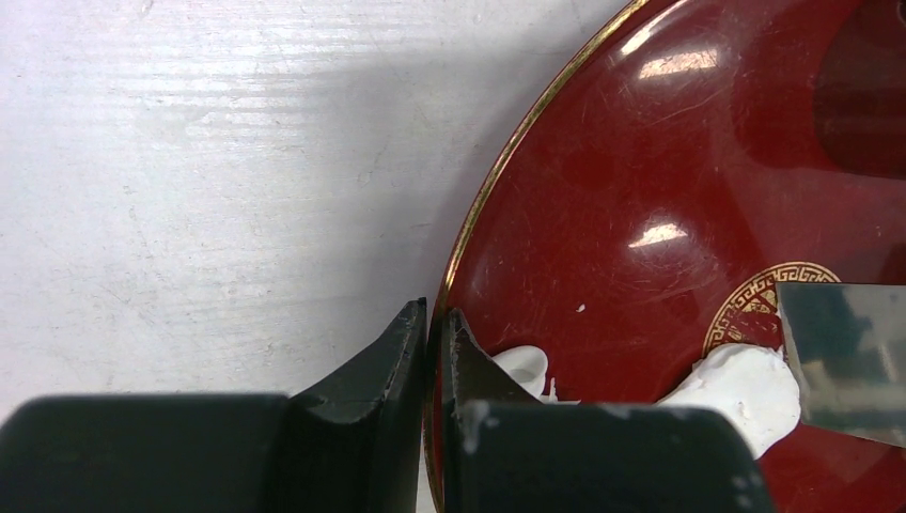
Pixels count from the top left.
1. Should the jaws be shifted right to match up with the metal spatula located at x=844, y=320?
yes
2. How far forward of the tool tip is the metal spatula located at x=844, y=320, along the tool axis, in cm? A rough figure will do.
2 cm
